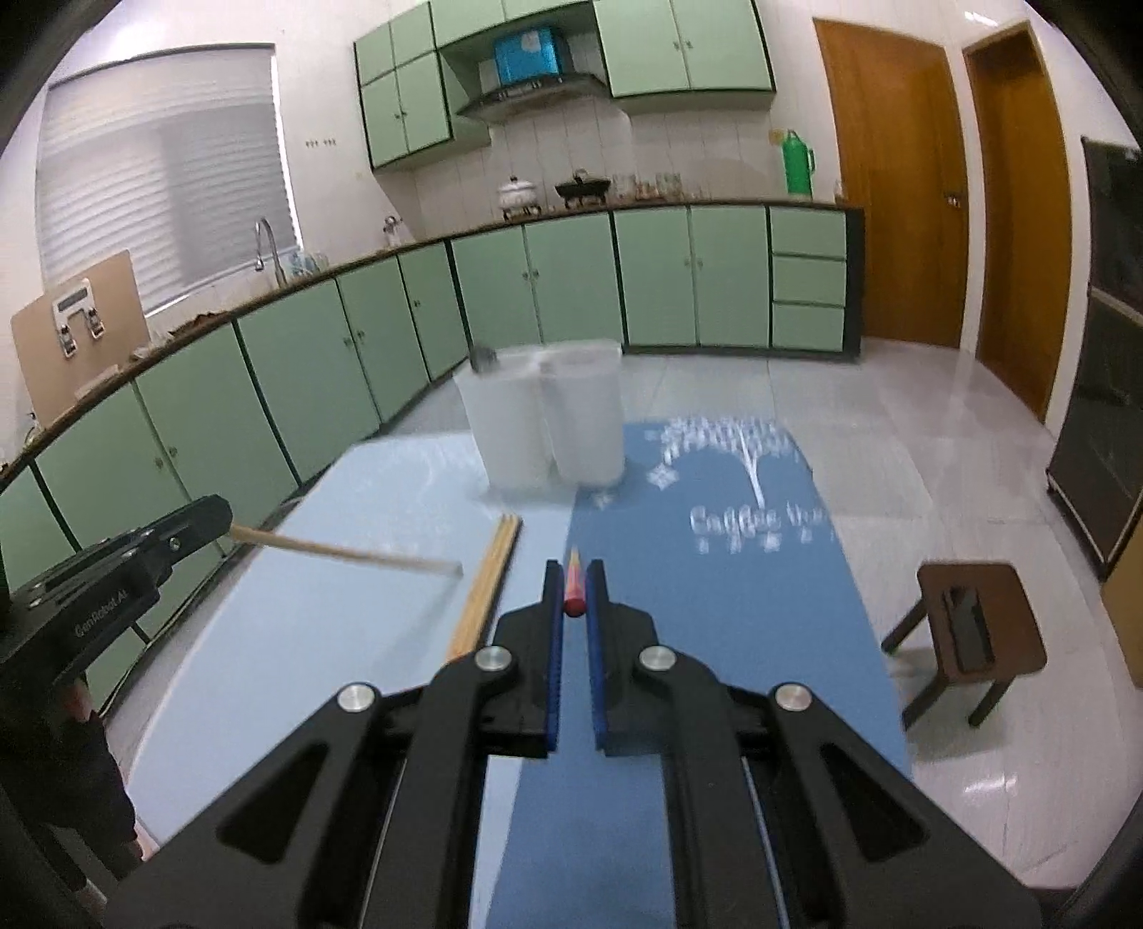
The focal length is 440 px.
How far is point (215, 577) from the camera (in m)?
1.116
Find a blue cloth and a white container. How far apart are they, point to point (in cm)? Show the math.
Blue cloth: at (716, 537), depth ~ 34.6 cm
White container: at (581, 394), depth ~ 37.2 cm
Gap in the image plane ~ 16.3 cm
Depth gap = 37.2 - 34.6 = 2.6 cm
Straight-line distance = sqrt(gap in the image plane**2 + depth gap**2) = sqrt(16.3**2 + 2.6**2) = 16.5 cm
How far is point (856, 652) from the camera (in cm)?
22.8
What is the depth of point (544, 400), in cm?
38.6
